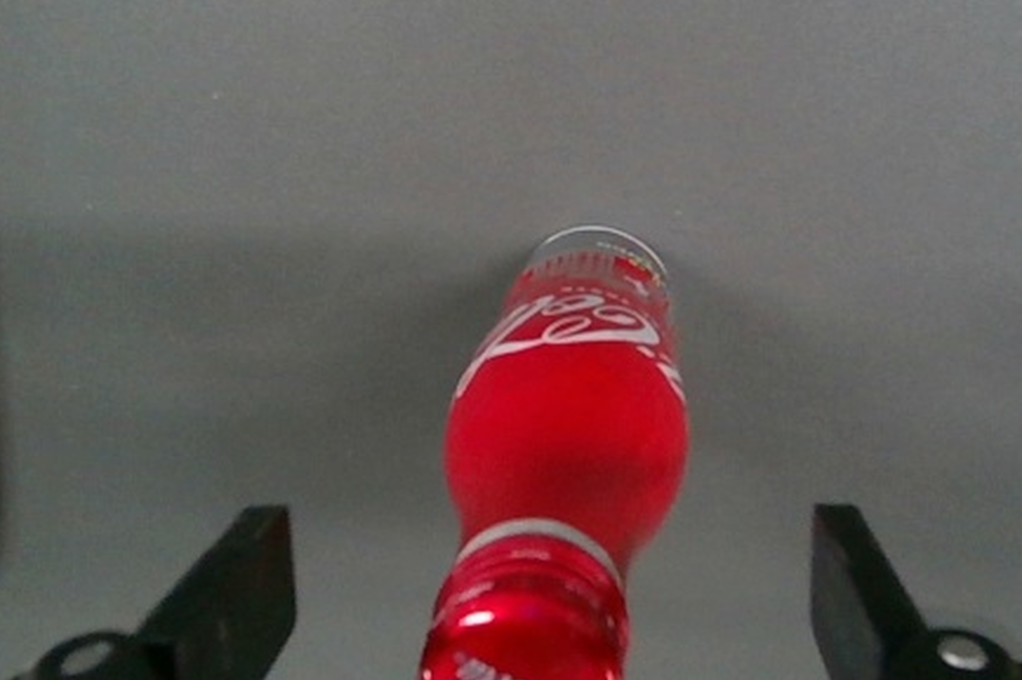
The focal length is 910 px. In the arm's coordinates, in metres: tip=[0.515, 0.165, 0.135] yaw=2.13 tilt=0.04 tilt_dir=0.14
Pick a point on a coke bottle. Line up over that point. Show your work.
Coke bottle: at (556, 556)
Where the gripper would land: (542, 524)
Offset right in the picture ≈ 0.004 m
Offset up in the picture ≈ 0.009 m (measured in the arm's xy plane; from this camera angle, the point appears below the landing spot)
Picture right, in the arm's axes = (cos(yaw), sin(yaw)) = (cos(2.13), sin(2.13)) = (-0.531, 0.848)
Picture up, in the arm's axes = (-sin(yaw), cos(yaw)) = (-0.848, -0.531)
Move = offset right × picture right + offset up × picture up = 0.004 × (-0.531, 0.848) + 0.009 × (-0.848, -0.531) = (-0.010, -0.001) m
Target = tip + move = (0.515, 0.165) + (-0.010, -0.001) = (0.505, 0.164) m
Length of the move = √((-0.010)² + (-0.001)²) = 0.010 m
Lined up before the move (within 0.02 m)? 0.010 < 0.02, so yes
